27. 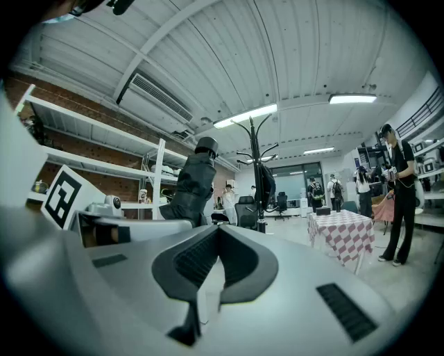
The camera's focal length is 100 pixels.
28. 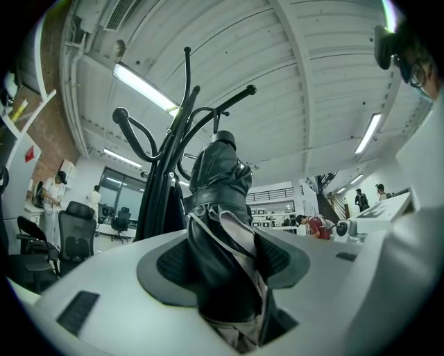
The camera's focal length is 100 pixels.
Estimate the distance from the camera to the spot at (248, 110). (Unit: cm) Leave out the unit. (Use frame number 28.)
154

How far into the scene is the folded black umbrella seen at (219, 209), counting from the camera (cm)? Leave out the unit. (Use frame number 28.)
10

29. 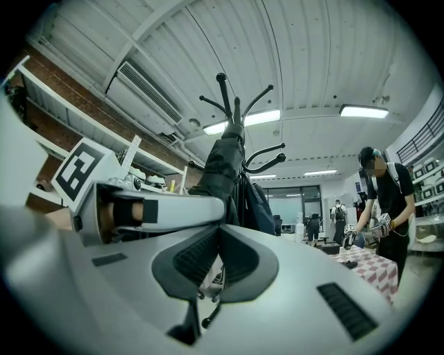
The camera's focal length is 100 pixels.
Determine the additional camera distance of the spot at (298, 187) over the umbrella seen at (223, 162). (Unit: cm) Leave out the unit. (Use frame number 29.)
380

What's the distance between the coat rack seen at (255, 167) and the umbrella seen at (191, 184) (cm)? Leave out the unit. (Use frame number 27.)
62

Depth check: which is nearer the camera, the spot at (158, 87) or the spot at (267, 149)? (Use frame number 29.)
spot at (267, 149)

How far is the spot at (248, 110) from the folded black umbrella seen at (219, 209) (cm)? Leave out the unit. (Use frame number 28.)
188

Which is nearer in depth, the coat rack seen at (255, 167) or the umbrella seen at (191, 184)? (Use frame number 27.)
umbrella

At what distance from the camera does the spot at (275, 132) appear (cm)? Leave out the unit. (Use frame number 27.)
274

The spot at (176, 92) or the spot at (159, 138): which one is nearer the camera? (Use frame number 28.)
spot at (176, 92)

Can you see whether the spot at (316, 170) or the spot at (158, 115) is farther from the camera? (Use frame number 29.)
spot at (316, 170)

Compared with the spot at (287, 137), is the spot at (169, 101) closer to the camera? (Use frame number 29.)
Yes.

